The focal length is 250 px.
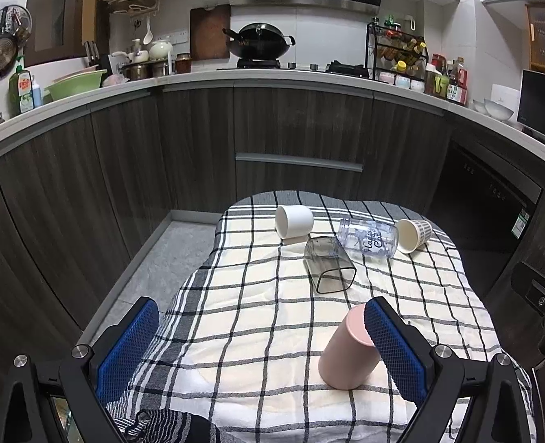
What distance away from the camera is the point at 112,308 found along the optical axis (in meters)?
0.868

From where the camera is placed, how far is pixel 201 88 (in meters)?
0.971

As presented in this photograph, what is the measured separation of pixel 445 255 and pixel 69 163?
1077 mm

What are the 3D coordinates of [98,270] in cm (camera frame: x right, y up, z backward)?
(-64.5, -17.9, -75.4)

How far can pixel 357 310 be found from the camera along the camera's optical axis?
252 millimetres

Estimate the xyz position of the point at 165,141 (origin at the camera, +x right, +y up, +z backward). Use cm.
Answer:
(-53.6, 40.7, -113.4)

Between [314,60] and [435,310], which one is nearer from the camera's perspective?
[435,310]

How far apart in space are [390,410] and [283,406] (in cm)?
14.4

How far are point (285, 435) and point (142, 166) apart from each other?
111.7 cm

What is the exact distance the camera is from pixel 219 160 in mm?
1164

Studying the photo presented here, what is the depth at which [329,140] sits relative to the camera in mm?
1051

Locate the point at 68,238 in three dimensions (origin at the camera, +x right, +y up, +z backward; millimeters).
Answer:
(-639, -48, -593)

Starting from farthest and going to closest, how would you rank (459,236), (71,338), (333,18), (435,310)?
(333,18), (459,236), (71,338), (435,310)

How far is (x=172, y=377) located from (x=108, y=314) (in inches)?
32.32

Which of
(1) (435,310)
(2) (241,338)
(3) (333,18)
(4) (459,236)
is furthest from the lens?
(3) (333,18)

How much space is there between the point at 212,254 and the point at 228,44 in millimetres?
1134

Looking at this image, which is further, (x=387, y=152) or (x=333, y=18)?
(x=333, y=18)

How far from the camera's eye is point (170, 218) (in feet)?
4.494

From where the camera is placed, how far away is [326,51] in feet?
4.165

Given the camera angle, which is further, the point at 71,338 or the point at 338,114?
the point at 338,114

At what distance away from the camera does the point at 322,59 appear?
4.267ft

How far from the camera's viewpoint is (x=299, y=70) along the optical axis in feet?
2.987

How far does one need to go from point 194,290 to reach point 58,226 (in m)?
0.535
